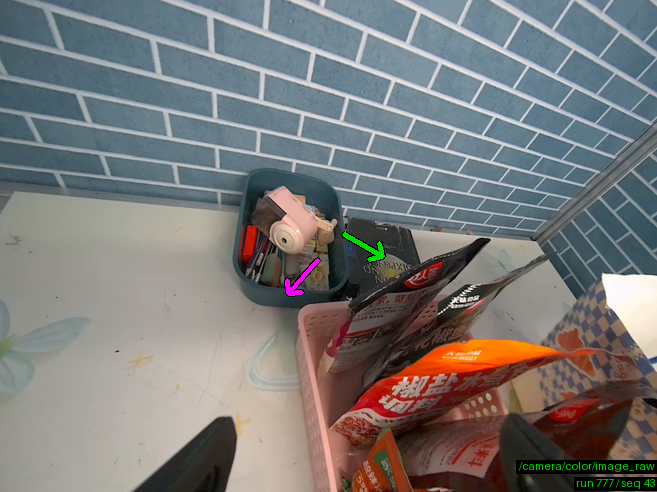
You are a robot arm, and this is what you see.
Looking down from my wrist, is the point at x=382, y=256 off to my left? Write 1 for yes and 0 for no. 0
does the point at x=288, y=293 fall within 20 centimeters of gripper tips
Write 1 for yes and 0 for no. 0
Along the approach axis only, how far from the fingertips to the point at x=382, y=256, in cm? 41.7 centimeters.
